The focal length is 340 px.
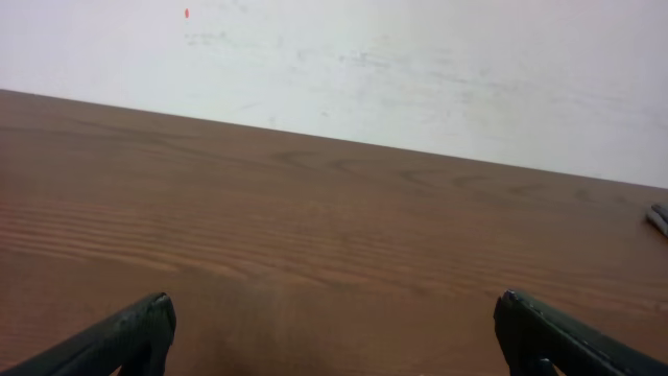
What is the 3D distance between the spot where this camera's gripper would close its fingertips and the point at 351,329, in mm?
210

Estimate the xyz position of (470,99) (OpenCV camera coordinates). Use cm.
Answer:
(23.3, -15.5, 58.8)

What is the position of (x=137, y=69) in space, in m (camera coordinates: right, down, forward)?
(-0.317, -0.190, 0.534)

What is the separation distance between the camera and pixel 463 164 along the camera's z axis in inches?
24.58

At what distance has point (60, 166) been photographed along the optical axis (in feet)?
1.320

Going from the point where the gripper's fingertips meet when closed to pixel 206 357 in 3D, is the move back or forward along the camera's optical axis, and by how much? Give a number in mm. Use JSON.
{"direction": "forward", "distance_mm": 149}

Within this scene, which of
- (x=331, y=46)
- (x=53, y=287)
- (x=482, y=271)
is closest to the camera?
(x=53, y=287)

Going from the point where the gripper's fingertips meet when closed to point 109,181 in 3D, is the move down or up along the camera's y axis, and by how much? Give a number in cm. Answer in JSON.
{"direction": "up", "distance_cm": 4.3}

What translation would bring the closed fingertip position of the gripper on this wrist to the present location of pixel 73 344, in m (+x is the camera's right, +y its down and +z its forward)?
(-0.048, -0.005, -0.032)

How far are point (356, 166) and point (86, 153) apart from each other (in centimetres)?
37.2

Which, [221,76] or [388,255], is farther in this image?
[221,76]

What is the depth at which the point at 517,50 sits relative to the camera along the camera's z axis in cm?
54.8

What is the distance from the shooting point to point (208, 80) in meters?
0.550

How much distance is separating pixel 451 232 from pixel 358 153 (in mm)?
218

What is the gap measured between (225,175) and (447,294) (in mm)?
306

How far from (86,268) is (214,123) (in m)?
0.338

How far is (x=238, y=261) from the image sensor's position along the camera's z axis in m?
0.328

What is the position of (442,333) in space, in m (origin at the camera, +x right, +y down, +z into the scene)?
(0.094, 0.128, 0.299)

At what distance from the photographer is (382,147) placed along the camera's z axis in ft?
2.028

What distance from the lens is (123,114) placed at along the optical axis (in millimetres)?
548

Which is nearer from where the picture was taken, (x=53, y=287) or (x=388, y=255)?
(x=53, y=287)

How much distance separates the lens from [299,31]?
0.518 meters

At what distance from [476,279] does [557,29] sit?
0.439 meters

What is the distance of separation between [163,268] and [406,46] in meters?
0.463

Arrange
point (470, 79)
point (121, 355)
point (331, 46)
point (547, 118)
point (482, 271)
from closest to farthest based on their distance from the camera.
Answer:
point (121, 355) → point (482, 271) → point (331, 46) → point (470, 79) → point (547, 118)

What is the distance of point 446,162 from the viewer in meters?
0.614

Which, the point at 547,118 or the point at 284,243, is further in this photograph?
the point at 547,118
